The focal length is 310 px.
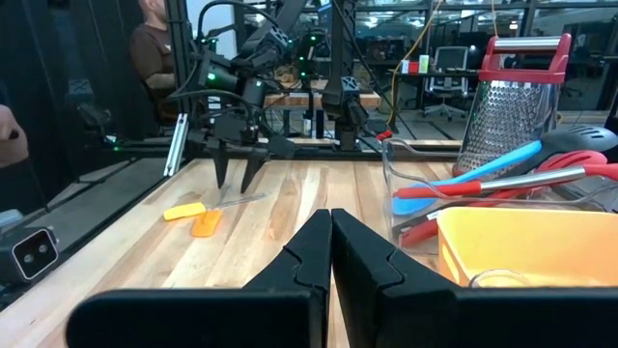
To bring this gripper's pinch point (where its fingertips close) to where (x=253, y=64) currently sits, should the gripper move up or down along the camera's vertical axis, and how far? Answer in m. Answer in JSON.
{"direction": "up", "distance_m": 0.197}

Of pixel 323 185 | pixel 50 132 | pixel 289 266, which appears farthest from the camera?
pixel 50 132

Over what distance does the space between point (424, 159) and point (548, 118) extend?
27.1 centimetres

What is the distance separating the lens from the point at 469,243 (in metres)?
0.34

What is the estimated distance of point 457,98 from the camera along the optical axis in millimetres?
3788

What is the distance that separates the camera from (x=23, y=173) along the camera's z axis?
2223mm

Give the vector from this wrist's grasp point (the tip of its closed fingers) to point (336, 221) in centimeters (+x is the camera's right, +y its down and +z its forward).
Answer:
(-0.2, -0.4, -1.4)

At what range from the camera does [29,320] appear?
298mm

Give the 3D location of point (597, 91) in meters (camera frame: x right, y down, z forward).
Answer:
(3.819, -1.083, 4.103)

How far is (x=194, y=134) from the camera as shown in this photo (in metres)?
0.55

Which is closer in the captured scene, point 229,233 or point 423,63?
point 229,233

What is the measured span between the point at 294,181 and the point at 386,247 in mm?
537

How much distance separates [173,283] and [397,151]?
55.1cm

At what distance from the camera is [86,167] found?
8.975 ft

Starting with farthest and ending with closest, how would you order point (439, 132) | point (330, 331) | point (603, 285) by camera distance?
point (439, 132) > point (603, 285) > point (330, 331)

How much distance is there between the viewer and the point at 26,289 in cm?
33.7

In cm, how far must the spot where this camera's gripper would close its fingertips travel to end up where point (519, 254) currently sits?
33.0

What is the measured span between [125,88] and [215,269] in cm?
322.9

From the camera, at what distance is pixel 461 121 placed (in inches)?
154.51

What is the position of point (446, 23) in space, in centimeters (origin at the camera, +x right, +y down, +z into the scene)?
(171.9, -184.3, 384.2)

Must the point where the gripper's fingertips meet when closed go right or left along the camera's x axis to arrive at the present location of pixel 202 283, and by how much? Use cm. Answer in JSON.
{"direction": "left", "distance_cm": 12.5}

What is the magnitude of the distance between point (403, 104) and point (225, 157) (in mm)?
3706

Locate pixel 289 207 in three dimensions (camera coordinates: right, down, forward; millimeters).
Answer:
(-28, 54, 512)

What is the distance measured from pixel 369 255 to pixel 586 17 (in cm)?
563.6

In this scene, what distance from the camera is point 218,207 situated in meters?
0.51

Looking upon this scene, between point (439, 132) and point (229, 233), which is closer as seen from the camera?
point (229, 233)

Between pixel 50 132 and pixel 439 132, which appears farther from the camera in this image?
pixel 439 132
